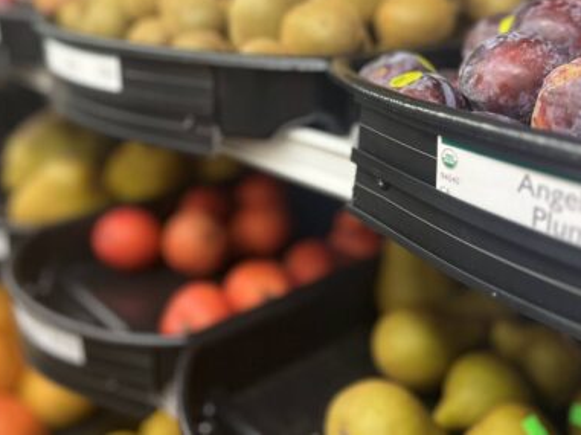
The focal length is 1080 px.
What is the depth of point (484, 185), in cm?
57.1
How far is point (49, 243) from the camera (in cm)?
100.9
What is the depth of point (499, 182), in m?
0.56
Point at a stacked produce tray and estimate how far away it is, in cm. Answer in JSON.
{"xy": [124, 313], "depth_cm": 93.3}
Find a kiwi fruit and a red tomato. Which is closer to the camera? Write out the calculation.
Kiwi fruit: pixel (324, 28), depth ≈ 80.2 cm
Red tomato: pixel (194, 309), depth ≈ 88.4 cm
Compare the depths: 80.2 < 88.4
Closer to the camera: kiwi fruit
